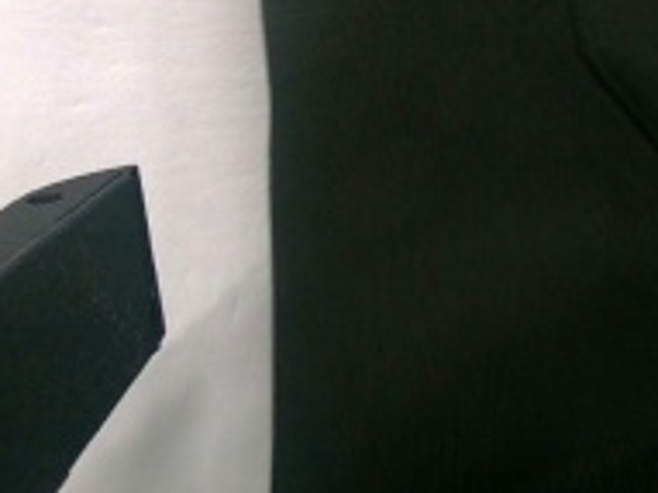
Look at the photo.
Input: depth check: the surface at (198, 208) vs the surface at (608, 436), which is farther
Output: the surface at (198, 208)
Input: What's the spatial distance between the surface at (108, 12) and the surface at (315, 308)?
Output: 7.1 centimeters
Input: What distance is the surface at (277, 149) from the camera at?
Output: 12.4 centimeters
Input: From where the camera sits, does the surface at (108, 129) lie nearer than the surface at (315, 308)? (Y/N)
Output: N
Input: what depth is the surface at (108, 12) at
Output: 14.2 centimeters
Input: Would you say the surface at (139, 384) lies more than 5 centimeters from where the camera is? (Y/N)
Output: Y
